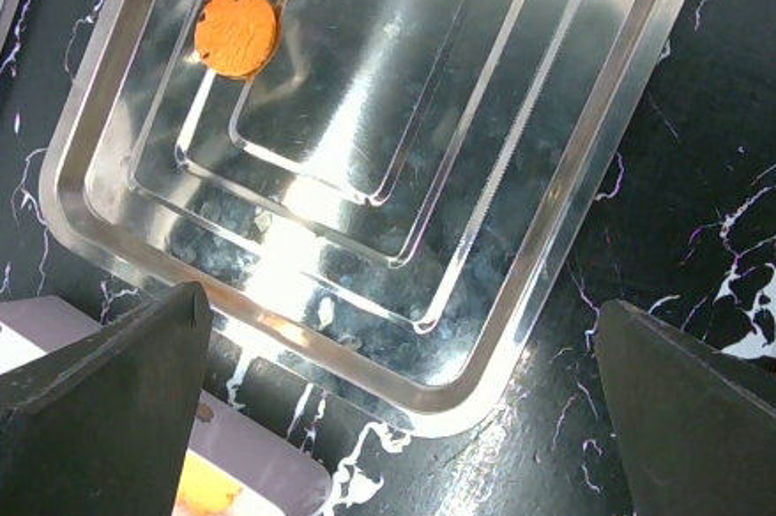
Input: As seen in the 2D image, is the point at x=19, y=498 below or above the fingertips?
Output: below
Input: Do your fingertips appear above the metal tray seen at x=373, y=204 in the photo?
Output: no
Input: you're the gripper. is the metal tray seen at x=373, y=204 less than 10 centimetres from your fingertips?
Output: no
